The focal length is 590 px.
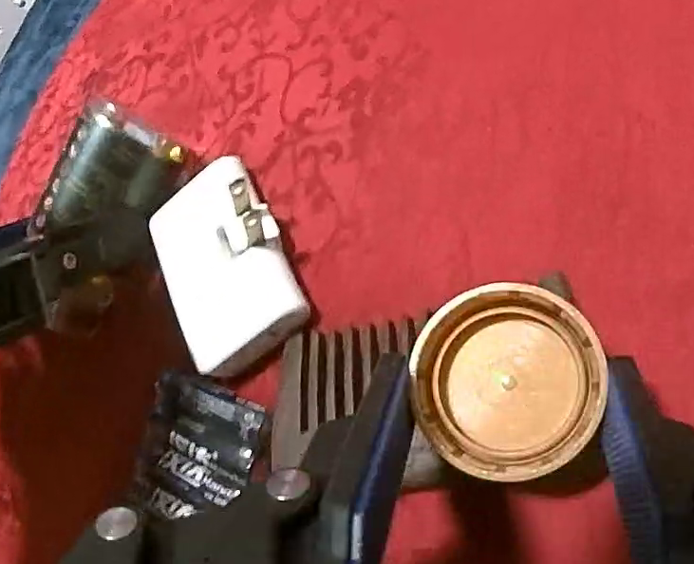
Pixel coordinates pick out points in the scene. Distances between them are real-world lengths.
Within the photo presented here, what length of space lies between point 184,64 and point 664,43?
0.192 meters

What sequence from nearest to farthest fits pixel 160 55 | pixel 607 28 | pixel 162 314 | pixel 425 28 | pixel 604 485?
pixel 604 485
pixel 607 28
pixel 425 28
pixel 162 314
pixel 160 55

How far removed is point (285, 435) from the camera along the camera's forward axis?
16.2 cm

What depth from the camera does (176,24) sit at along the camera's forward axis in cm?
25.2

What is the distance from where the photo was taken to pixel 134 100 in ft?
0.813

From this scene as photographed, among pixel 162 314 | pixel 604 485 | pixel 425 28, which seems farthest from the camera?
pixel 162 314

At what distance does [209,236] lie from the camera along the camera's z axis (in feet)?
0.614

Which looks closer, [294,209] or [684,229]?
[684,229]

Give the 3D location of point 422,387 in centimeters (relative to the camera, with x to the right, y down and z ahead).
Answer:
(1.5, 2.2, 11.7)

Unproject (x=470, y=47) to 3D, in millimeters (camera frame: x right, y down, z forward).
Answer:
(36, -74, 170)

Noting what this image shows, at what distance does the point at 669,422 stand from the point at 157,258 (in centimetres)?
18.4

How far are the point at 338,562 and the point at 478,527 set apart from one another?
0.073m

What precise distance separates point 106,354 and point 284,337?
87 millimetres

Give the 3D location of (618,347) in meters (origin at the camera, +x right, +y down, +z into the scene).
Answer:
(0.064, 0.017, 0.127)

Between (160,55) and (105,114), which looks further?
(160,55)

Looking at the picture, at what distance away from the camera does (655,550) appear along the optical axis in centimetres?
6.6

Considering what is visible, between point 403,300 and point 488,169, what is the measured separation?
43 millimetres

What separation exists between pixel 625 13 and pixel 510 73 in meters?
0.040

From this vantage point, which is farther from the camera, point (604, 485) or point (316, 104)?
point (316, 104)

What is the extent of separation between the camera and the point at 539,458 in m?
0.108

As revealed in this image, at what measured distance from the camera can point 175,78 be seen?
238mm

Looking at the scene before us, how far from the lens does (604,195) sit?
13.8 cm

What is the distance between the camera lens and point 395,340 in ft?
0.516
